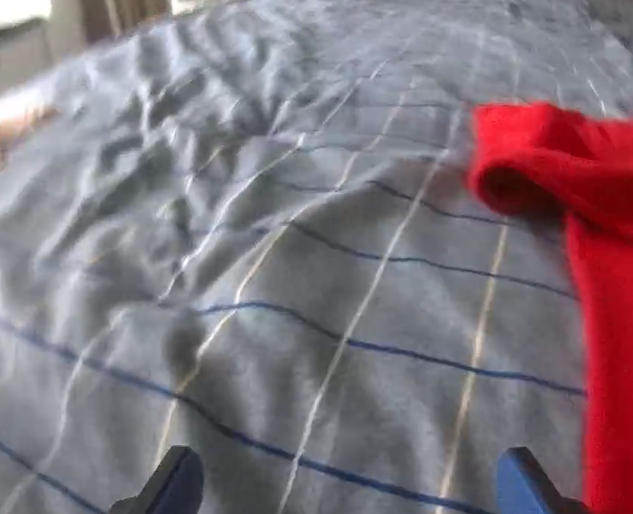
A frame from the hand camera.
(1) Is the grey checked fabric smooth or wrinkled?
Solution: Wrinkled in places
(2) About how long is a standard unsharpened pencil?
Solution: A standard unsharpened pencil is about 19 centimetres long.
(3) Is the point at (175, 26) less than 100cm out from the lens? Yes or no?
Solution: yes
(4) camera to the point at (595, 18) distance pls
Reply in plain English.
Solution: 101.5cm from the camera.
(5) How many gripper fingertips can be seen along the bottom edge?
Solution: Two
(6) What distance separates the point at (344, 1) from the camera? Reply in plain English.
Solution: 98.2cm.
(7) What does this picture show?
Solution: A gripper is held over a rumpled grey cloth with blue, white and tan lines, with a red piece of fabric lying on the right.
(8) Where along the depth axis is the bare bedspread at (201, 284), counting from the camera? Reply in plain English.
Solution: 21.3cm.
